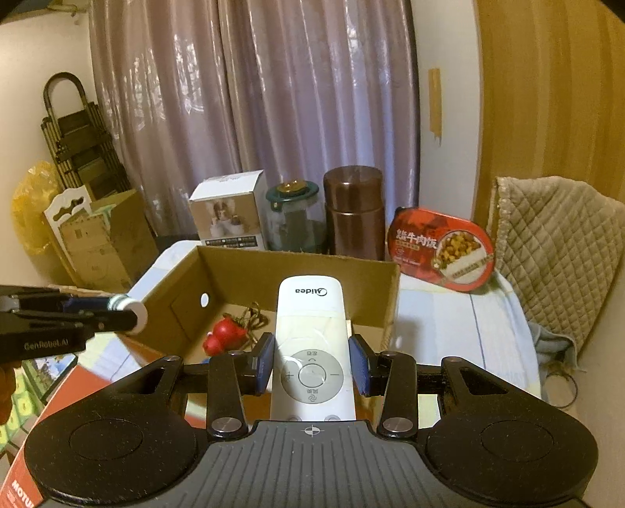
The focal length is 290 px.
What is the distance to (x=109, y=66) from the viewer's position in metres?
1.153

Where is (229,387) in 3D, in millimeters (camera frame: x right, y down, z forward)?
(-22, 31, 73)

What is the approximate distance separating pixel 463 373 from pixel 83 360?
2.091 feet

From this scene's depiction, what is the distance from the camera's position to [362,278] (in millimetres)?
402

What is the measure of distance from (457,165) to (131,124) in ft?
5.828

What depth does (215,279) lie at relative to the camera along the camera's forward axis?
50.7 cm

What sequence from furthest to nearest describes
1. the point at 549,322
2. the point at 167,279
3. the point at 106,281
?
the point at 106,281 → the point at 549,322 → the point at 167,279

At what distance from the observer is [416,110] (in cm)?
109.0

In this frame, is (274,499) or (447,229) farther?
(447,229)

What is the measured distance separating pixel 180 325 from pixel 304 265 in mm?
229

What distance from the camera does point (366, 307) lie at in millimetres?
430

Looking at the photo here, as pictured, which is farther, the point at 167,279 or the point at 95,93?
the point at 95,93

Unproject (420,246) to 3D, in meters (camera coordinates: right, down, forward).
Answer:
(0.199, -0.044, 0.509)

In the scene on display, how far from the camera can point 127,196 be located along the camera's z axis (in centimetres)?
105.9

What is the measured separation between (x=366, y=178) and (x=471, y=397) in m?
0.451

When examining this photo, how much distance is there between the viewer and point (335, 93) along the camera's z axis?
1148 millimetres

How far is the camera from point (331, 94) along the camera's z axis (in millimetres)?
1157
